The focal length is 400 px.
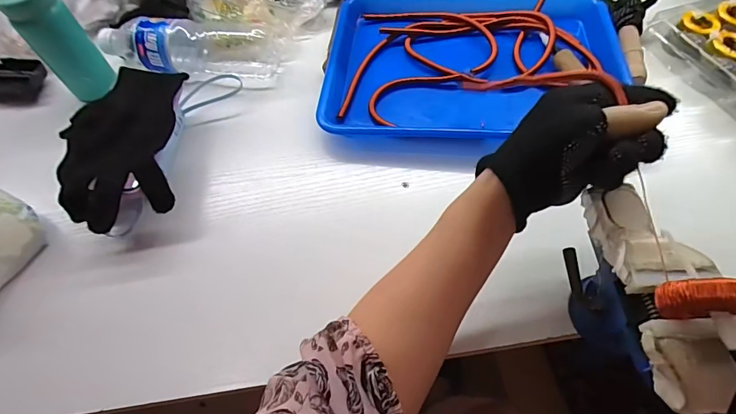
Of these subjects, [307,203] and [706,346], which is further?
[307,203]

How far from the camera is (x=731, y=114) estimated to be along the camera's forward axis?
436 millimetres

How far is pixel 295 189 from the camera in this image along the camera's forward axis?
0.42m

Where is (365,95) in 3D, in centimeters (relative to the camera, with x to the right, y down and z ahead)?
(-0.3, -13.1, 47.6)

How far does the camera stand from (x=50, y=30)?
1.508 ft

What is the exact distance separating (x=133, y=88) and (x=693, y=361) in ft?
1.71

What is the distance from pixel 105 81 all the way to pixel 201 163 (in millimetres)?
222

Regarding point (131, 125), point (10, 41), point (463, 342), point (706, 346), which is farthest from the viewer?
point (10, 41)

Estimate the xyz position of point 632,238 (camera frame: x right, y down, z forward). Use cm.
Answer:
(18.3, 2.2, 28.3)

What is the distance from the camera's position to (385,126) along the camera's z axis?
45.3 centimetres

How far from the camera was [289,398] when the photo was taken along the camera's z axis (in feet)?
0.80

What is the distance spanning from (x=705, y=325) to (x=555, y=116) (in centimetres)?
15.4

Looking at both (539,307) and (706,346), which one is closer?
(706,346)

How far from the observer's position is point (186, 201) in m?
0.41

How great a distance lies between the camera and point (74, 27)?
482 mm

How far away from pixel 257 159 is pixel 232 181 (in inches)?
2.75

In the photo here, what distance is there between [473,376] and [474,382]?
0.48 inches

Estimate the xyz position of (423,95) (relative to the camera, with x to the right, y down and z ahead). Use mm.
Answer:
(65, -130, 469)

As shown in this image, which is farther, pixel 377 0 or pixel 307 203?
pixel 377 0

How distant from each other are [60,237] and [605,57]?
25.25 inches

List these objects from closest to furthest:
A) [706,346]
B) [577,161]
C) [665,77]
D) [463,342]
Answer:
[706,346] < [577,161] < [463,342] < [665,77]

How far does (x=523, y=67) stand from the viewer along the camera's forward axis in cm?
48.2

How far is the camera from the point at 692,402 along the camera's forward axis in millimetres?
235
